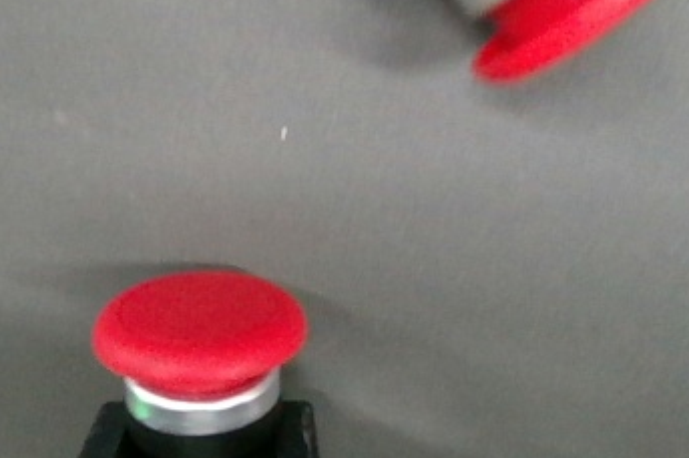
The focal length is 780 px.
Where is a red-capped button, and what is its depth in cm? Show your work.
Position in the image: (191, 334)
Opposite edges: (93, 335), (304, 335)
Span in pixels = 304 - 93 = 211 px
True span ≈ 3.8 cm
Depth = focal length · true span / span in pixels = 780 · 3.8 / 211 = 14.0 cm
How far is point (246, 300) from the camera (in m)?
0.15
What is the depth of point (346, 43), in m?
0.15
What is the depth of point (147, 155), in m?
0.15
